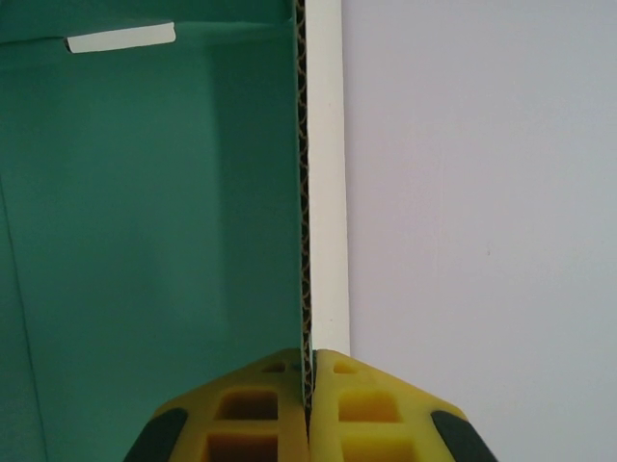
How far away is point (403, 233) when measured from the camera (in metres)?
0.48

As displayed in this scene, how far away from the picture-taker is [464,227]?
1.475 ft

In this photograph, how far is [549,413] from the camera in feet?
1.48

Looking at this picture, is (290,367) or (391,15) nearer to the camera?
(290,367)

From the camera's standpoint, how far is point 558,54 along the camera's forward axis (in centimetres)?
37.9

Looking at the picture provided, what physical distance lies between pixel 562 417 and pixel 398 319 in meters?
0.22

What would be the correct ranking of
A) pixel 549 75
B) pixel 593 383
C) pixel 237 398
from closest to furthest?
1. pixel 237 398
2. pixel 549 75
3. pixel 593 383

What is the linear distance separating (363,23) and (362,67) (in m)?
0.05

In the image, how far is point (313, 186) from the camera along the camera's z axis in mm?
394

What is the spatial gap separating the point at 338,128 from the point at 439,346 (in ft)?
1.01

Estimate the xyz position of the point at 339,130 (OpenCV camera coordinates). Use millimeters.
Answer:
(36, -125, 468)

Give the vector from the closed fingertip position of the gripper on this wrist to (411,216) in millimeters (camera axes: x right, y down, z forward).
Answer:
(125, -54, 380)

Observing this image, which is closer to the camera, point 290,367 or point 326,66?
point 290,367

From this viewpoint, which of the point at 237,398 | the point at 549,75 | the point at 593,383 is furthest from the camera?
the point at 593,383

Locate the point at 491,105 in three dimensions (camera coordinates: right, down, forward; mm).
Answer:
(199, -139, 413)

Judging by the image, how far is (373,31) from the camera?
1.468 ft

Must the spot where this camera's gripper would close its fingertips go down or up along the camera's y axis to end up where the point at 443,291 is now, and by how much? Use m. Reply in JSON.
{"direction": "down", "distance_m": 0.041}

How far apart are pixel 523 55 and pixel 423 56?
102 millimetres

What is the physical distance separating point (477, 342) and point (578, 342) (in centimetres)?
10.7

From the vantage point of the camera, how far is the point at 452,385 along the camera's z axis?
495 millimetres

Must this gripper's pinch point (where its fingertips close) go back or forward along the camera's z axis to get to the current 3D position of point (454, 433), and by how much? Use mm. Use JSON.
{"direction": "back", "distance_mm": 35}

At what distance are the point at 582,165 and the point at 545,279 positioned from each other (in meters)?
0.13

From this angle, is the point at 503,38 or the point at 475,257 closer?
the point at 503,38

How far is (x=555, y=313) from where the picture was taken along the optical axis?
426mm

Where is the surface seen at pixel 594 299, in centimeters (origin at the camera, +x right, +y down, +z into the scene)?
(31.1, 7.6, 40.8)

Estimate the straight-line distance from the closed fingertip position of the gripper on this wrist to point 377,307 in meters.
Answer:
0.44

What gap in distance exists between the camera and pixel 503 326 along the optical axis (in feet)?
1.48
